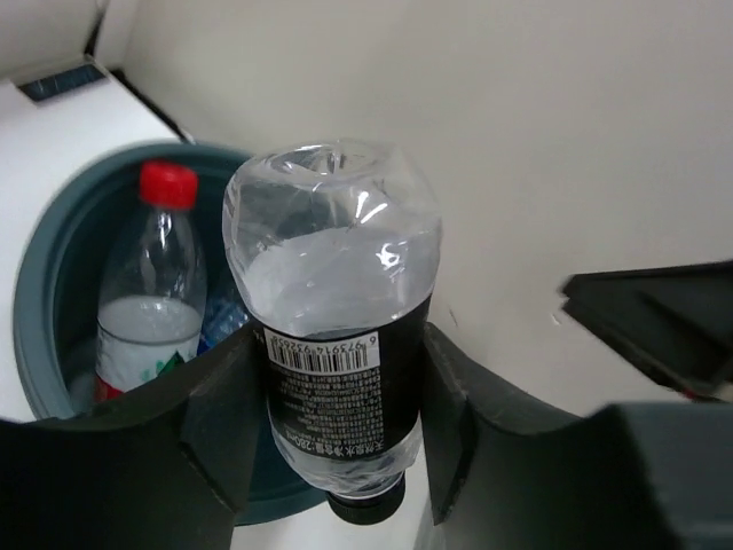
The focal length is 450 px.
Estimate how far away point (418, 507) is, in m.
0.570
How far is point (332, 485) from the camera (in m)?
0.133
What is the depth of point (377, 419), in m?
0.122
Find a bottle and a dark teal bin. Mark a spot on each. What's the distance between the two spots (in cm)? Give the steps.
Bottle: at (332, 228), depth ~ 11.2 cm
Dark teal bin: at (60, 275), depth ~ 21.5 cm
Gap in the image plane ~ 13.8 cm
Depth gap = 21.5 - 11.2 = 10.3 cm
Total distance = sqrt(gap in the image plane**2 + depth gap**2) = sqrt(13.8**2 + 10.3**2) = 17.2 cm
